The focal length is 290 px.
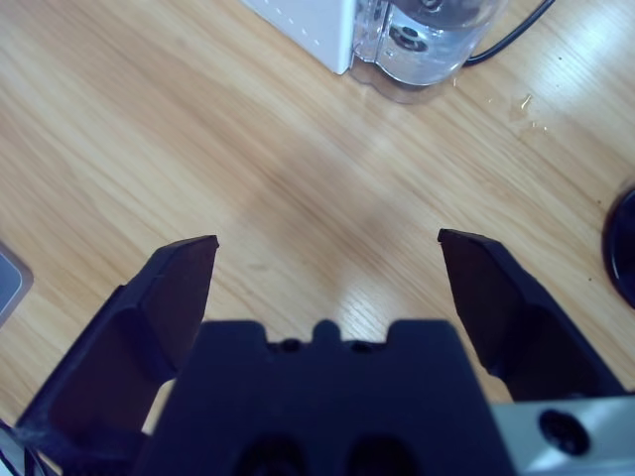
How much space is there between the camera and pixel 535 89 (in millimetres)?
227

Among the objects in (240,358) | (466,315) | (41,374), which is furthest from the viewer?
(41,374)

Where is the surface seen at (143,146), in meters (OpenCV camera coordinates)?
(-0.140, -0.081, 0.226)

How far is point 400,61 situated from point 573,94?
6.00 inches

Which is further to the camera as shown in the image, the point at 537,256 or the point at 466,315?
the point at 537,256

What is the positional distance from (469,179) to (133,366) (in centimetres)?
23.5

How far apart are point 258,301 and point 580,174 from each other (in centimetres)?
26.8

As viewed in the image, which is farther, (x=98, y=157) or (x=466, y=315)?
(x=98, y=157)

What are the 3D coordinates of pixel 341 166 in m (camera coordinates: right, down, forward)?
(0.012, -0.066, 0.226)

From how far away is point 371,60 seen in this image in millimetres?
202

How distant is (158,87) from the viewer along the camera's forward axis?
0.745 feet

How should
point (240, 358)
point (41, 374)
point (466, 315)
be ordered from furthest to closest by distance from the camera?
point (41, 374), point (466, 315), point (240, 358)

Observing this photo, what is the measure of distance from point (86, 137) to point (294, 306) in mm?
208

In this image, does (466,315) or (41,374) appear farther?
(41,374)

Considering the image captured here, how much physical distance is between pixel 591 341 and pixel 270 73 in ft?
1.06

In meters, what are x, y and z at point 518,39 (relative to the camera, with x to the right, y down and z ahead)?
(0.153, -0.169, 0.228)

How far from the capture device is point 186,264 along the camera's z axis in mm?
94

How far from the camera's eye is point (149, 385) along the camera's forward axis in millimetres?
80

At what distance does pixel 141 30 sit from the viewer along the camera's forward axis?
229mm

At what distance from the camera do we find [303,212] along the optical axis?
0.22 m

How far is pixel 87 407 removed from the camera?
0.06m

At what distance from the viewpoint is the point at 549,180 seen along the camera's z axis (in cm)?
22.5

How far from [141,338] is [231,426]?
0.05 m
